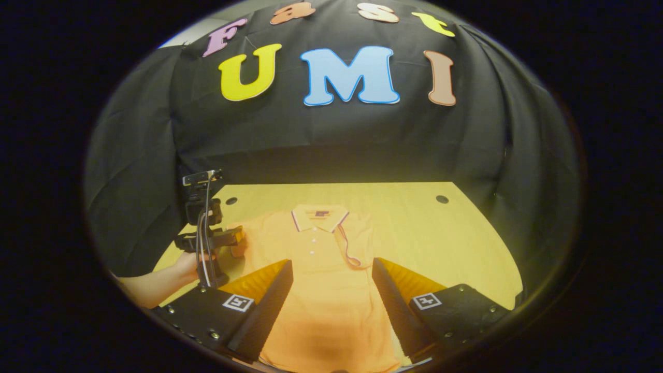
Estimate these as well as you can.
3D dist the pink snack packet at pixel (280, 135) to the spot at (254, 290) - Not in view.
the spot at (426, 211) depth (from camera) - 48 centimetres.
